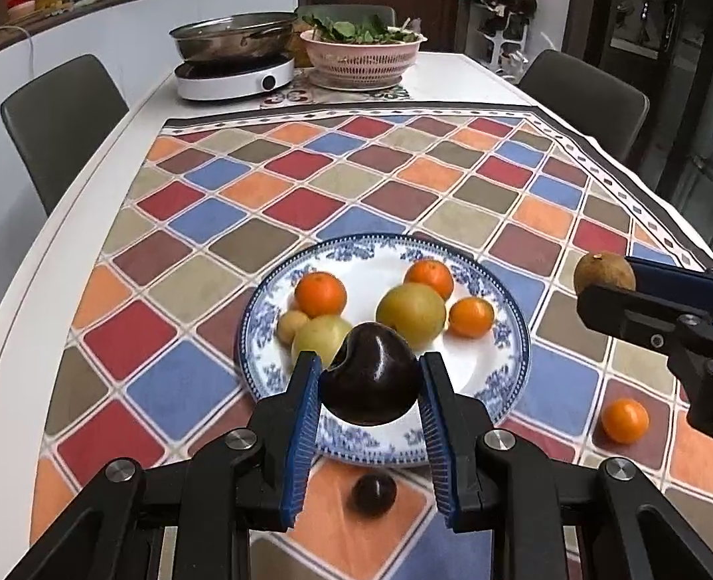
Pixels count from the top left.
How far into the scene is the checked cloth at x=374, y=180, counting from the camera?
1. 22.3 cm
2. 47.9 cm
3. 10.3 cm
2
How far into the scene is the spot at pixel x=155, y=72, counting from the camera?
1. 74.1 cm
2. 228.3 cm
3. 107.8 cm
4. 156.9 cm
4
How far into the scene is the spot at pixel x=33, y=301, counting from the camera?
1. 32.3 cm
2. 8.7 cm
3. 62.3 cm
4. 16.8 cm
1
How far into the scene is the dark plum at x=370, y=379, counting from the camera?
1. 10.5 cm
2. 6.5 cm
1
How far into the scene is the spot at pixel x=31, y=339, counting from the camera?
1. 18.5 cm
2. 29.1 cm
2
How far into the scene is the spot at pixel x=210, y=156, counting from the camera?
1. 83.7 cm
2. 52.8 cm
2
